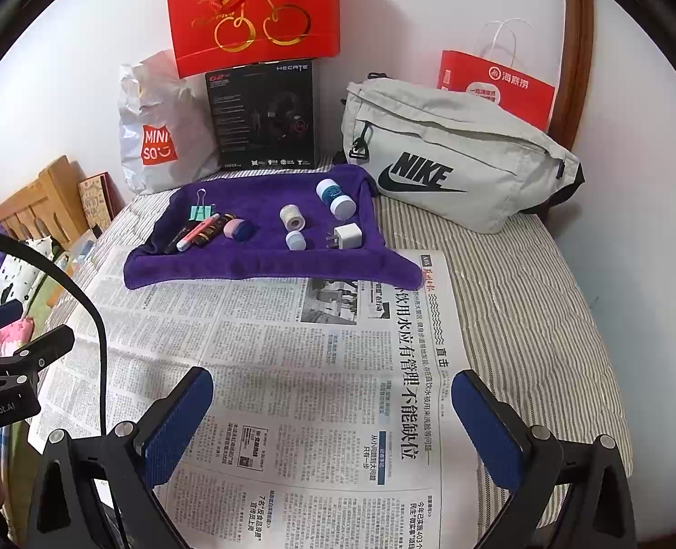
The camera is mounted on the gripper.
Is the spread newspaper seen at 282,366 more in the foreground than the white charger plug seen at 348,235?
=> yes
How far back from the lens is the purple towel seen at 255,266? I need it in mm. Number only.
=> 326
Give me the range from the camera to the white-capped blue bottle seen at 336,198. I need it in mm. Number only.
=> 400
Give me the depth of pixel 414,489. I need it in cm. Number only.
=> 17.6
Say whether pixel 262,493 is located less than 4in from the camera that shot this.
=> no
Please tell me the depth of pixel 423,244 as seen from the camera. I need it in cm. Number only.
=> 38.9
